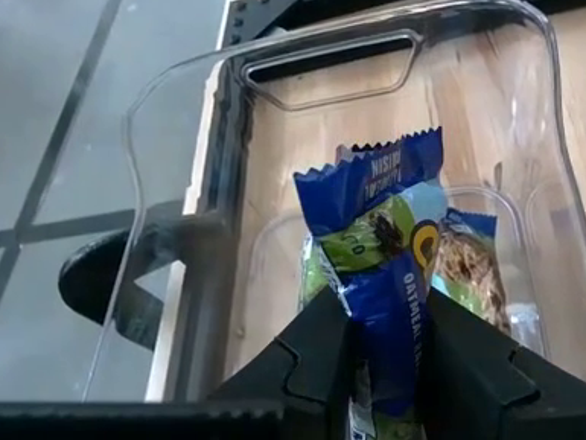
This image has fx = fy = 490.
(1) What's the range from the camera to the spot at 433,78? (Unit: millimeters) Digits only.
Solution: 310
(2) For the spot at 580,55 and the spot at 394,424, whose distance to the camera is larger?
Solution: spot at 580,55
(3) How distant is the spot at 433,78 from the spot at 394,424? (Unit: millimeters) Digits only.
Solution: 269
(4) Tell me how far into the scene the spot at 568,153 sits, measured from the camera. (Unit: millimeters) Digits only.
Solution: 246
(5) Where along the depth axis is the spot at 125,40, counting from the camera? (Unit: millimeters) Digits only.
Solution: 2109
(6) Which is more close to camera, the spot at 163,385 or the spot at 401,178?
Solution: spot at 401,178
